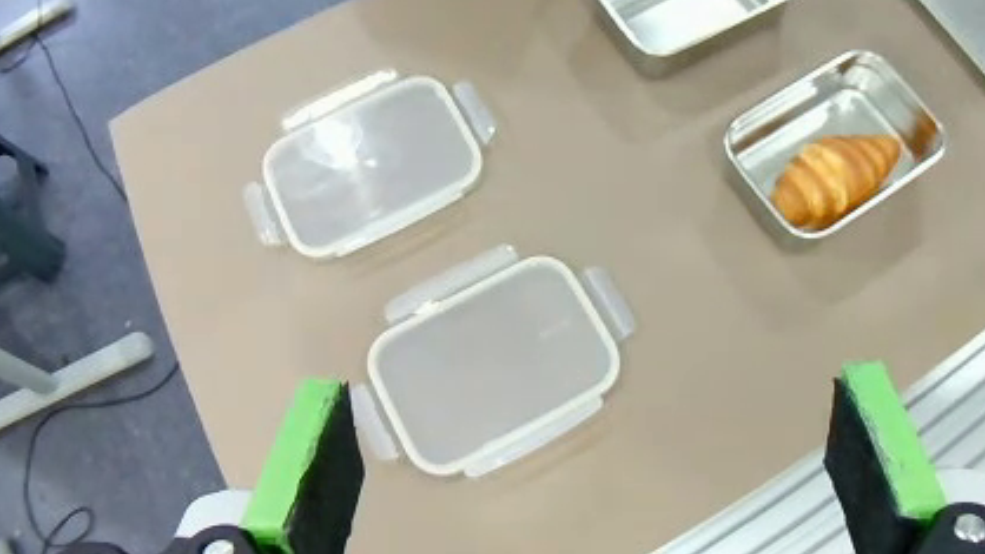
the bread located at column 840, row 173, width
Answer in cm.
To fit around the bread located at column 840, row 173, the fingers should spread 6.8 cm.
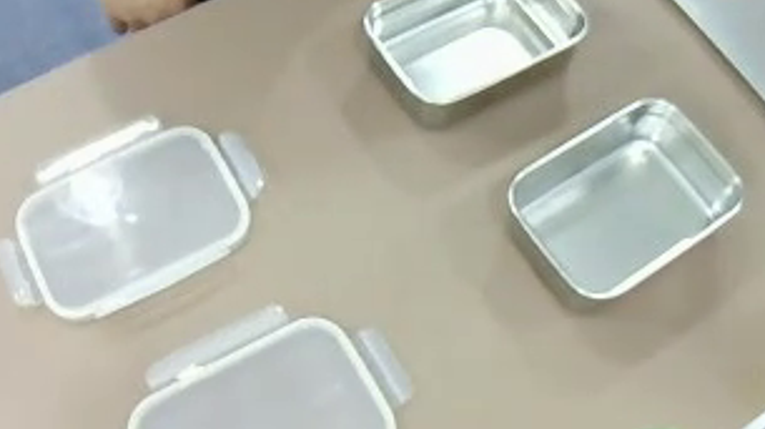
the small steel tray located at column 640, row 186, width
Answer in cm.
To fit around the small steel tray located at column 640, row 186, the fingers should spread 13.1 cm.
